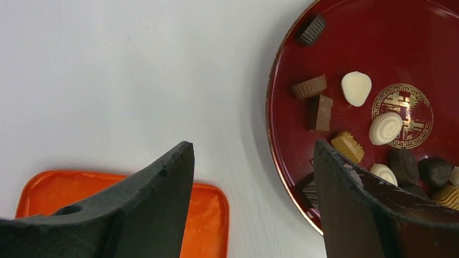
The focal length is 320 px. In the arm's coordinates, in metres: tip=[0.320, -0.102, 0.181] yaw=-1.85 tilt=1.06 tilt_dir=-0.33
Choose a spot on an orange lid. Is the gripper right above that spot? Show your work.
Orange lid: pixel (58, 187)
Where the gripper would land: (239, 154)
Error right in the picture ≈ -0.166 m
Error up in the picture ≈ -0.030 m
Picture right, in the arm's axes = (cos(yaw), sin(yaw)) = (cos(-1.85), sin(-1.85)) = (-0.276, -0.961)
Picture up, in the arm's axes = (-sin(yaw), cos(yaw)) = (0.961, -0.276)
Move = error right · picture right + error up · picture up = -0.166 · (-0.276, -0.961) + (-0.030) · (0.961, -0.276) = (0.017, 0.168) m
Target = tip + move = (0.320, -0.102) + (0.017, 0.168) = (0.337, 0.066) m
Length of the move = √(0.017² + 0.168²) = 0.169 m
Lined up (within 0.02 m)? 0.169 ≥ 0.02, so no
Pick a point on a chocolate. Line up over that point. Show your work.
Chocolate: pixel (322, 103)
Where the gripper would land: (239, 154)
Error right in the picture ≈ 0.079 m
Error up in the picture ≈ 0.048 m
Picture right, in the arm's axes = (cos(yaw), sin(yaw)) = (cos(-1.85), sin(-1.85)) = (-0.276, -0.961)
Picture up, in the arm's axes = (-sin(yaw), cos(yaw)) = (0.961, -0.276)
Move = error right · picture right + error up · picture up = 0.079 · (-0.276, -0.961) + 0.048 · (0.961, -0.276) = (0.024, -0.089) m
Target = tip + move = (0.320, -0.102) + (0.024, -0.089) = (0.344, -0.191) m
Length of the move = √(0.024² + (-0.089)²) = 0.092 m
Lined up already (within 0.02 m)? 0.092 ≥ 0.02, so no
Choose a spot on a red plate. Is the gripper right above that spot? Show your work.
Red plate: pixel (413, 33)
Where the gripper would land: (239, 154)
Error right in the picture ≈ 0.194 m
Error up in the picture ≈ 0.132 m
Picture right, in the arm's axes = (cos(yaw), sin(yaw)) = (cos(-1.85), sin(-1.85)) = (-0.276, -0.961)
Picture up, in the arm's axes = (-sin(yaw), cos(yaw)) = (0.961, -0.276)
Move = error right · picture right + error up · picture up = 0.194 · (-0.276, -0.961) + 0.132 · (0.961, -0.276) = (0.073, -0.223) m
Target = tip + move = (0.320, -0.102) + (0.073, -0.223) = (0.393, -0.325) m
Length of the move = √(0.073² + (-0.223)²) = 0.235 m
Lined up (within 0.02 m)? 0.235 ≥ 0.02, so no
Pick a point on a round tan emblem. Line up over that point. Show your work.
Round tan emblem: pixel (399, 99)
Where the gripper would land: (239, 154)
Error right in the picture ≈ 0.172 m
Error up in the picture ≈ 0.056 m
Picture right, in the arm's axes = (cos(yaw), sin(yaw)) = (cos(-1.85), sin(-1.85)) = (-0.276, -0.961)
Picture up, in the arm's axes = (-sin(yaw), cos(yaw)) = (0.961, -0.276)
Move = error right · picture right + error up · picture up = 0.172 · (-0.276, -0.961) + 0.056 · (0.961, -0.276) = (0.006, -0.181) m
Target = tip + move = (0.320, -0.102) + (0.006, -0.181) = (0.326, -0.283) m
Length of the move = √(0.006² + (-0.181)²) = 0.181 m
Lined up already (within 0.02 m)? 0.181 ≥ 0.02, so no
